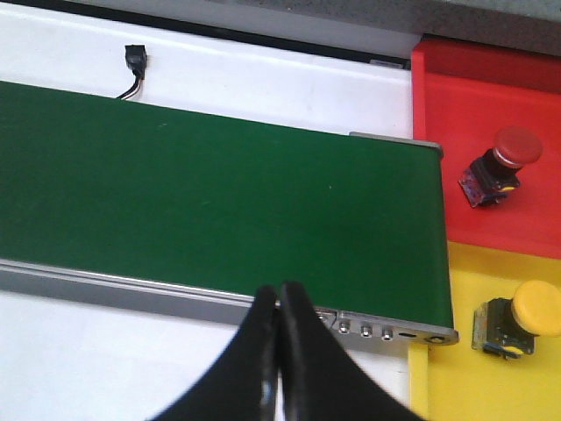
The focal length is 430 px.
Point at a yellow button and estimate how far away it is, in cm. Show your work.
Position in the image: (536, 302)
Edge pixels: (536, 280), (536, 334)
Size in the image = 334 - 280 = 54 px
Real size ≈ 3.6 cm
Distance = focal length · real size / size in the image = 430 · 3.6 / 54 = 28.7 cm
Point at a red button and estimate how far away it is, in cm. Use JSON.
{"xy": [517, 144], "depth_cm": 35.6}
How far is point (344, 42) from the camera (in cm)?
50.1
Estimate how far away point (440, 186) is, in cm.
34.0
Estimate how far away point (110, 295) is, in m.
0.309
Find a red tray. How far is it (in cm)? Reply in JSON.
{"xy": [474, 89], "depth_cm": 49.6}
